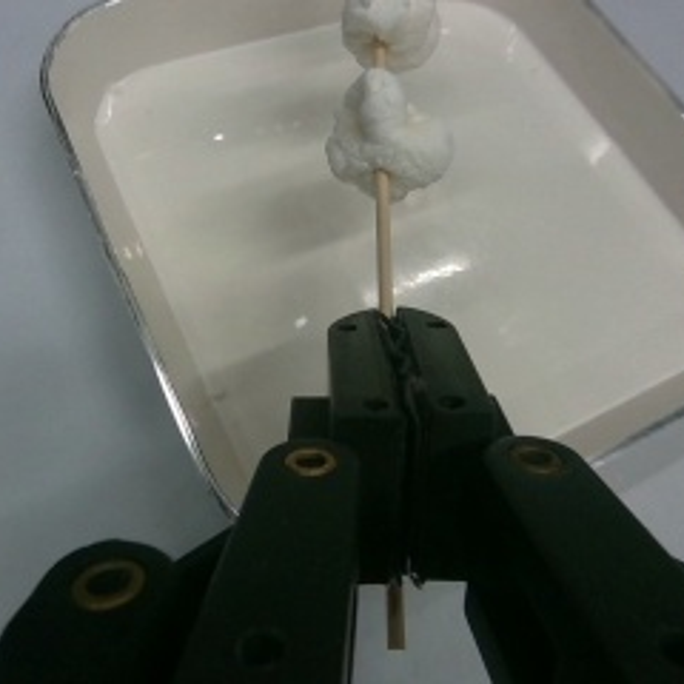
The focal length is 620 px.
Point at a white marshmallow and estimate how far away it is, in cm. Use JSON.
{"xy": [389, 138], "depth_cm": 9.8}
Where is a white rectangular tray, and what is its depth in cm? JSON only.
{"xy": [597, 249], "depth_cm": 16.2}
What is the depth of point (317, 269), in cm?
14.9
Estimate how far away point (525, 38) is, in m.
0.19
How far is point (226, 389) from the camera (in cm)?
13.4
